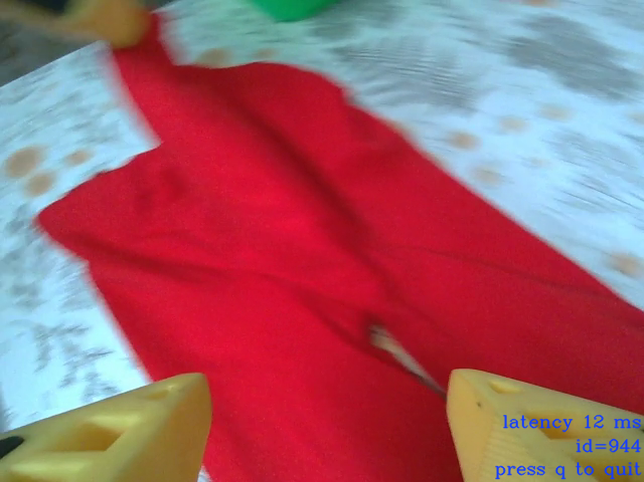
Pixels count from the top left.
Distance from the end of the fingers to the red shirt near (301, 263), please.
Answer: 16 centimeters
